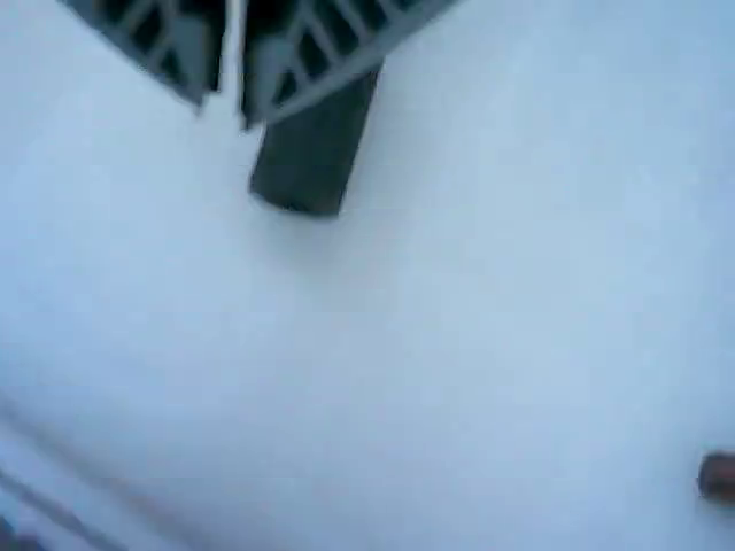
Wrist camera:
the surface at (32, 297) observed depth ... 24.7 centimeters
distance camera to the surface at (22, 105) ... 24.5 centimeters
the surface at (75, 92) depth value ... 24.5 centimeters
